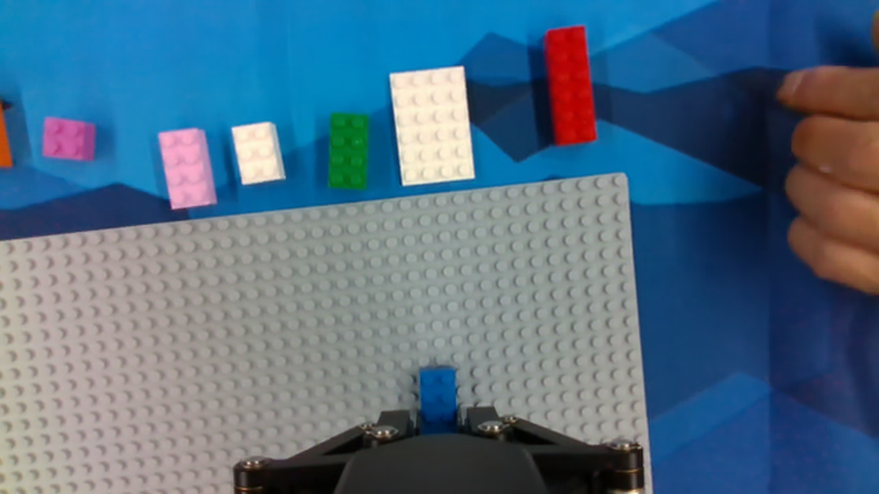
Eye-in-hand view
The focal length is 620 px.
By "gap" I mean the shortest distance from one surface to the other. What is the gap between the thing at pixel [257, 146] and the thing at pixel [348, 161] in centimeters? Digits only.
2
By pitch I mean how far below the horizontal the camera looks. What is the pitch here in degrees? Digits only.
85
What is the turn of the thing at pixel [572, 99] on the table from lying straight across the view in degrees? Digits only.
82
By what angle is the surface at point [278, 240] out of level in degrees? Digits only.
1
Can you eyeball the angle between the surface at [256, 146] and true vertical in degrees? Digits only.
89
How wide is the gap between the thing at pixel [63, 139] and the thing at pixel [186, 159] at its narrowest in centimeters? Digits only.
3
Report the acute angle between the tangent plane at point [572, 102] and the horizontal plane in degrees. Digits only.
4
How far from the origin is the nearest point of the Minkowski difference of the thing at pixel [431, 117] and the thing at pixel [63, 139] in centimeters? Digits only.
13
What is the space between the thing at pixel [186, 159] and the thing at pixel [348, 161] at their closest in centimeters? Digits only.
5
